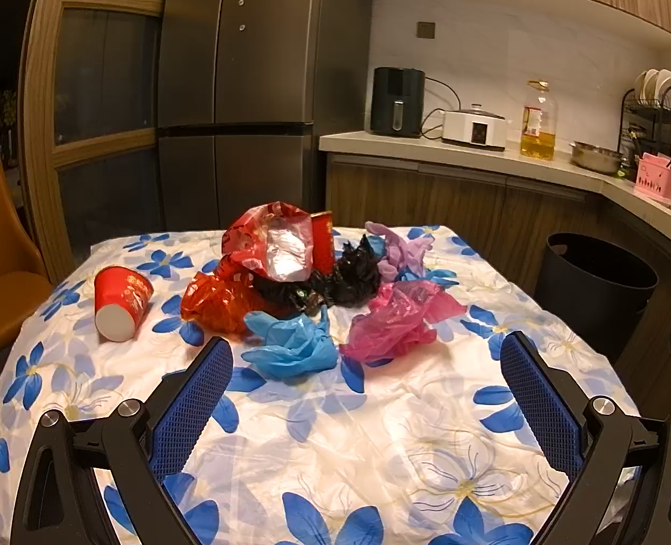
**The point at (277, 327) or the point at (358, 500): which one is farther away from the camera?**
the point at (277, 327)

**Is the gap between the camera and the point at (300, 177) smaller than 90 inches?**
Yep

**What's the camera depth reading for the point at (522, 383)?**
I'd say 3.5 inches.

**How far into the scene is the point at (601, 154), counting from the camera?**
That's 38.2 inches.

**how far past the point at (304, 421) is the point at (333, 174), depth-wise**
Around 33.5 inches, I think.

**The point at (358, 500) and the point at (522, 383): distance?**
7.1 inches or so.

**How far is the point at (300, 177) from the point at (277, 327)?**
31.1 inches or so.

